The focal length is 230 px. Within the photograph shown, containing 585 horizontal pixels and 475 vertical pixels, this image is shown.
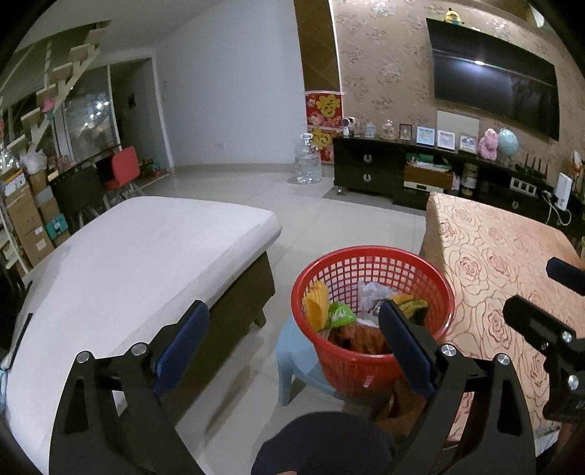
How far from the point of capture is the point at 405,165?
51.53 inches

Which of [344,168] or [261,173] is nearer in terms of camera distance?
[344,168]

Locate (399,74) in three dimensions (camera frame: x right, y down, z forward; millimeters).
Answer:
(831, -1315, 1244)

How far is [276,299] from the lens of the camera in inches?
34.13

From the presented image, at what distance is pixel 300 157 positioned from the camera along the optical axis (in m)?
1.834

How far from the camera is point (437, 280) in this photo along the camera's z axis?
26.0 cm

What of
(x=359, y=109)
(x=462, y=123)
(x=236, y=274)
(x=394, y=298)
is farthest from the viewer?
(x=359, y=109)

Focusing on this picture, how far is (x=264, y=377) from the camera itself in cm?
59.4

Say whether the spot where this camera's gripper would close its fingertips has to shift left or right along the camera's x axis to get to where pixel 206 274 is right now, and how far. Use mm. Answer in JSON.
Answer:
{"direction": "left", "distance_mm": 156}

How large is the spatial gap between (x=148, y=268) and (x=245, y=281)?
0.775 feet

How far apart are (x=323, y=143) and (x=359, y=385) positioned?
6.439 ft

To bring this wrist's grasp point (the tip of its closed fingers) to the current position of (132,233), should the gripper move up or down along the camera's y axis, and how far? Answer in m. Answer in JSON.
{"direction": "up", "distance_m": 0.063}

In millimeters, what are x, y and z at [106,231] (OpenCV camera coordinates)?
(-601, -37, 548)

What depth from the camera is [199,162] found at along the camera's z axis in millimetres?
2808

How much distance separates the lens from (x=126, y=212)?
0.663 meters

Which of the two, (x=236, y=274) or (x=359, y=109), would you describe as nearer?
(x=236, y=274)

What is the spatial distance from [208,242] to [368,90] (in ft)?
5.795

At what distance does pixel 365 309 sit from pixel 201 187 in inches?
89.07

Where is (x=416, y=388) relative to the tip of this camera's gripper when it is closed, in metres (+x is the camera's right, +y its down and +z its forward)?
(0.049, 0.022, -0.065)

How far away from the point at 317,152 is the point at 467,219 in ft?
5.077

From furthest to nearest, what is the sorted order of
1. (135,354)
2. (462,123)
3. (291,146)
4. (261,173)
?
(261,173) → (291,146) → (462,123) → (135,354)

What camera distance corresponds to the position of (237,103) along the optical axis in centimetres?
206.4

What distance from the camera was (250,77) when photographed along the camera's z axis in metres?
1.821

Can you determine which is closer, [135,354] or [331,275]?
[135,354]

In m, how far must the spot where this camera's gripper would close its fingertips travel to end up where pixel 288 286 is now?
0.806

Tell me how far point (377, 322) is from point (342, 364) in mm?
125

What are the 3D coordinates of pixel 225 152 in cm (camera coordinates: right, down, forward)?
(-81.3, -111.1, 251.9)
